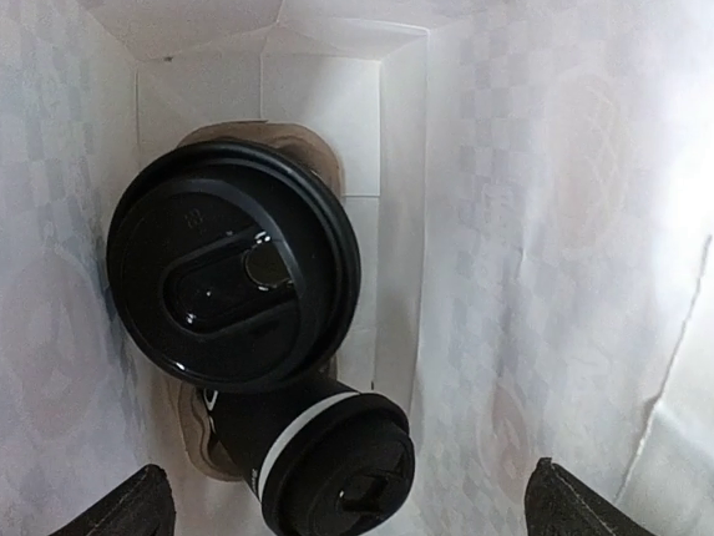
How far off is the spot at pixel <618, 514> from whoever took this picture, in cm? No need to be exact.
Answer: Depth: 6 cm.
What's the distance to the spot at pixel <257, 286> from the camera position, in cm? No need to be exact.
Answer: 14 cm from the camera.
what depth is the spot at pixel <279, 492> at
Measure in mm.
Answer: About 160 mm from the camera.
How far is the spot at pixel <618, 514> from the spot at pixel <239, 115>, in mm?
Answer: Close to 248 mm.
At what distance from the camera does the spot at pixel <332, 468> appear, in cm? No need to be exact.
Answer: I'd say 16 cm.
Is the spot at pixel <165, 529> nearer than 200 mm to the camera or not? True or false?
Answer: true
